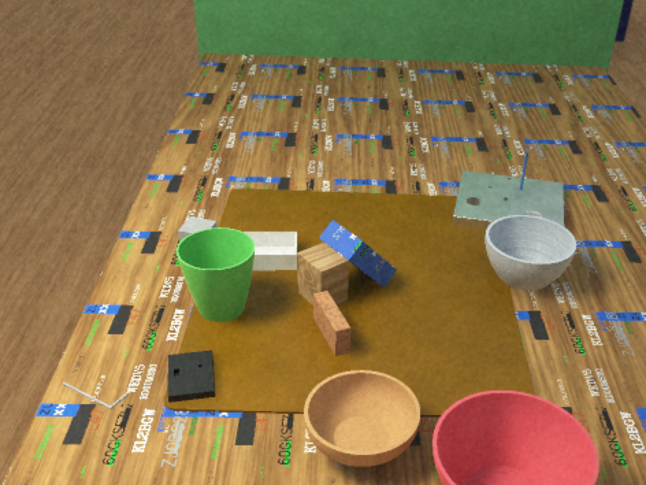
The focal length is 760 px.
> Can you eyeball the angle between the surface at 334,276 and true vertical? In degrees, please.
1°
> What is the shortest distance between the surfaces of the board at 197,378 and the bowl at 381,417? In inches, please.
4.3 inches
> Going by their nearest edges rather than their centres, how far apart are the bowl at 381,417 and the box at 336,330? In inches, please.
2.7 inches
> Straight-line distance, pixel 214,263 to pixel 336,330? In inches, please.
7.5 inches
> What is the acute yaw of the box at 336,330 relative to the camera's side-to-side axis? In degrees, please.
70°
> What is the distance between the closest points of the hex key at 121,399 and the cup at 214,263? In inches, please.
5.2 inches
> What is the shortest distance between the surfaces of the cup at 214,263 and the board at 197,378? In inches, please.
2.2 inches
